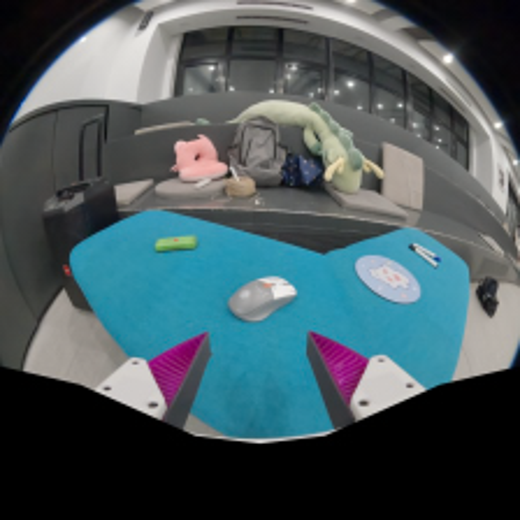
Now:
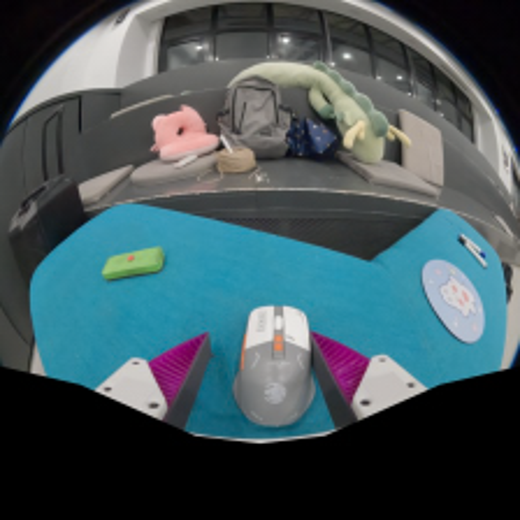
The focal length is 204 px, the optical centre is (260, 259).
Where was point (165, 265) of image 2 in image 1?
[198, 246]
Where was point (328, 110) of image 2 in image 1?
[317, 147]
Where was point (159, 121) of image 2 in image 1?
[180, 146]
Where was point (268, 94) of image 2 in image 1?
[269, 132]
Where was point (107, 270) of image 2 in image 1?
[159, 244]
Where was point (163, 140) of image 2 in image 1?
[183, 163]
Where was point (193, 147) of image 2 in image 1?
[207, 172]
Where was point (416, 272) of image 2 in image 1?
[352, 260]
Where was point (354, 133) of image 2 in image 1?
[333, 168]
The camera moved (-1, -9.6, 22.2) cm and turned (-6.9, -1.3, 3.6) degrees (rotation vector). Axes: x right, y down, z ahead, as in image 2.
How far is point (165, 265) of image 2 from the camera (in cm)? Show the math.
In image 1: (198, 246)
Lens distortion: too large to triangulate
Depth ≈ 29.3 cm
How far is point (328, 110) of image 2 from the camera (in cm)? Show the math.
In image 1: (317, 147)
Lens distortion: too large to triangulate
Depth ≈ 75.4 cm
